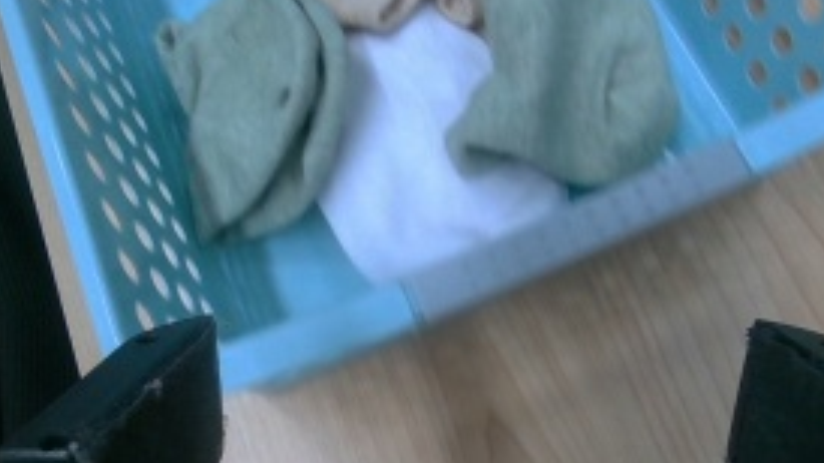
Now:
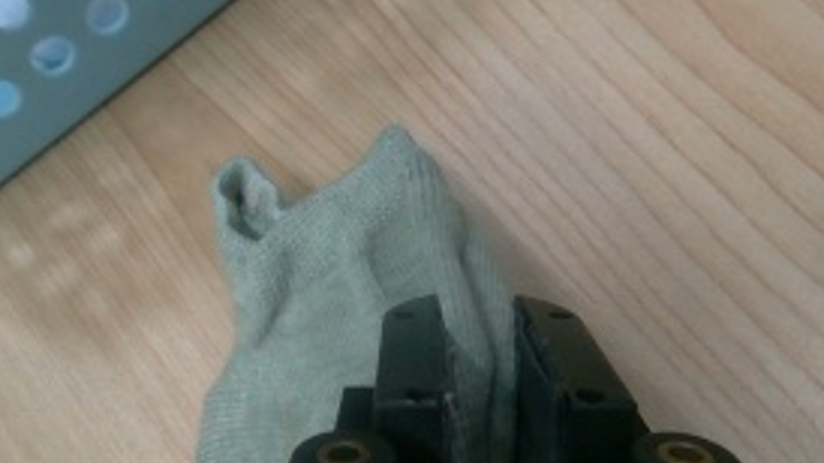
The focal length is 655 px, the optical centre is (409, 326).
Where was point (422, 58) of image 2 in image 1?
[660, 380]
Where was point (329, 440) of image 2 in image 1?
on the gripper
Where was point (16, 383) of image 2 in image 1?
out of view
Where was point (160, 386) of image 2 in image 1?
out of view
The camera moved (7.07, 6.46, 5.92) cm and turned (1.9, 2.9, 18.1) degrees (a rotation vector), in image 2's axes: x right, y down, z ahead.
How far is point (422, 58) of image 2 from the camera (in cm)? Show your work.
In image 1: (660, 380)
Lens distortion: small
With the camera's turn undone = (660, 380) rotated by (-1.9, -2.9, -18.1) degrees = (631, 326)
Parallax in y = 326 − 58 = 268 px
Pixels from centre = 326 − 326 = 0 px
Depth = (focal length × move down − pixels from centre × move ahead) ÷ parallax = (655 × 6.46 − 0 × 5.92) ÷ 268 = (4231.3 − 0) ÷ 268 = 4231.3 ÷ 268 = 15.8 cm
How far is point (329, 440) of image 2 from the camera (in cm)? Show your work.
In image 1: it moves with the camera, so can't triangulate
Depth by eye ≈ 7.5 cm
